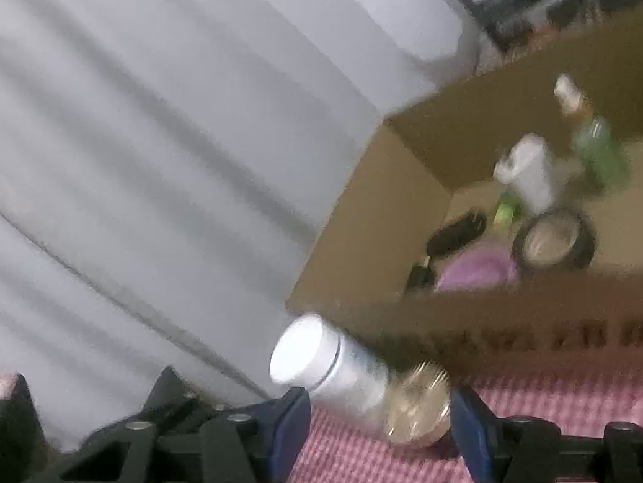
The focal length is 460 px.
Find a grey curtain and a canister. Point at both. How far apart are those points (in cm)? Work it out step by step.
Grey curtain: at (106, 112), depth: about 103.3 cm
Canister: at (323, 361), depth: about 30.0 cm
Difference across the image: about 87.7 cm
Depth difference = 103.3 - 30.0 = 73.3 cm
Straight-line distance = sqrt(difference across the image^2 + depth difference^2) = sqrt(87.7^2 + 73.3^2) = 114.3 cm
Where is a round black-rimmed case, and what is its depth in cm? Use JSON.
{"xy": [555, 239], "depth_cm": 34.5}
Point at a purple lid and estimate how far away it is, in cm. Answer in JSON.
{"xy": [478, 270], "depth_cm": 37.1}
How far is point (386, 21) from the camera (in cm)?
137.3
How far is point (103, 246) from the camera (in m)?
1.035
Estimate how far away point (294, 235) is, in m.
1.462
